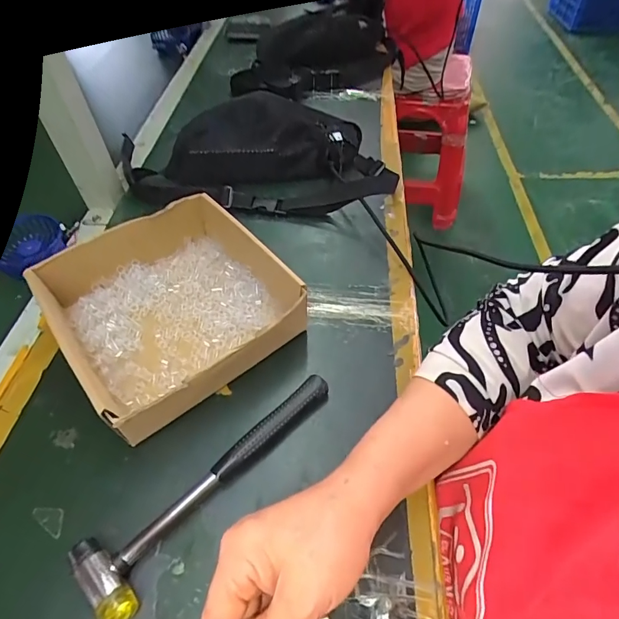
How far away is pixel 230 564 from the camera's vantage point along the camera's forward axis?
235 mm

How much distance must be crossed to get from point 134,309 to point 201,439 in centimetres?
16.2

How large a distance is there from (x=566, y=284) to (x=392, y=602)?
257 mm

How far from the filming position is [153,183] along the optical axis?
22.31 inches

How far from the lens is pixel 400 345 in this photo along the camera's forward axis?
442 mm

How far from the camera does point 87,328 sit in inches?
16.64

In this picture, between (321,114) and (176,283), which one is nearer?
(176,283)

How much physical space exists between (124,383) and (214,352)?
3.43 inches

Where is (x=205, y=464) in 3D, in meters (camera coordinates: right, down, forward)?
(-0.089, 0.133, 0.361)

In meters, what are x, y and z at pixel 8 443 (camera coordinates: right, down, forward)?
(-0.262, 0.117, 0.366)

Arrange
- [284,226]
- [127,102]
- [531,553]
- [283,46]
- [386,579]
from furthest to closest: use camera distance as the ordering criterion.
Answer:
1. [127,102]
2. [283,46]
3. [284,226]
4. [386,579]
5. [531,553]

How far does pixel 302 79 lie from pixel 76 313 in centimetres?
52.9

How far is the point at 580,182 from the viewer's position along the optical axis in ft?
5.474

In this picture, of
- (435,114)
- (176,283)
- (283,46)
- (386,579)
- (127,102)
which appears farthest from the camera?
(127,102)

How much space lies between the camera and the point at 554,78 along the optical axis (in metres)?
2.169

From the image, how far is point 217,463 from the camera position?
35.1cm

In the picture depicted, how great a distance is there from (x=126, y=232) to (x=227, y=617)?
37.4cm

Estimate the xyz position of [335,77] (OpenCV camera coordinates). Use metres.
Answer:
(0.044, -0.388, 0.703)

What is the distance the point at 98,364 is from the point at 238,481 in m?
0.179

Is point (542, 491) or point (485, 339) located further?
point (485, 339)

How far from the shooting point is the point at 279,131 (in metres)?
0.562

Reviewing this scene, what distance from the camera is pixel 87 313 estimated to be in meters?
0.430

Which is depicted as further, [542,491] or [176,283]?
[176,283]
